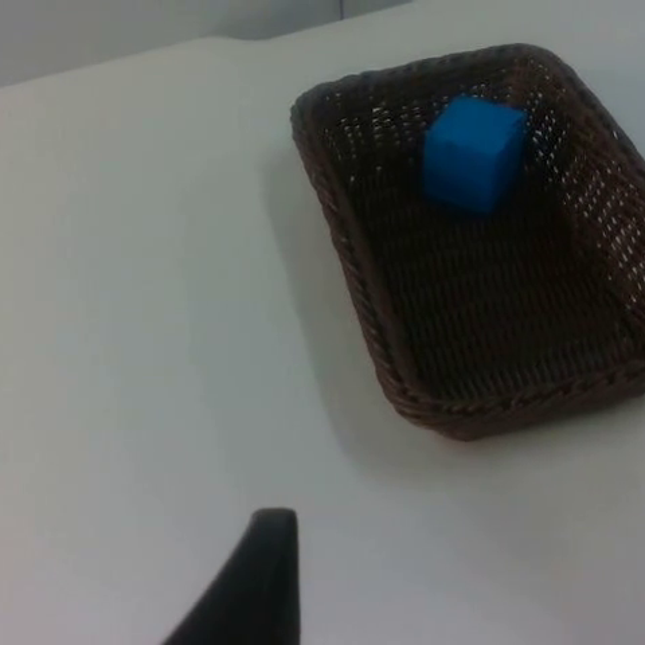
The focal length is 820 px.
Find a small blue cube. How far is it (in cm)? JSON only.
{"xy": [473, 141], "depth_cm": 51.6}
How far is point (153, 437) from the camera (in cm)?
46.7
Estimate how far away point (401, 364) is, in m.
0.42
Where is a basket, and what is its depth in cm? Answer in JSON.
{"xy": [575, 301], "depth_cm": 50.5}
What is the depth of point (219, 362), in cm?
50.0
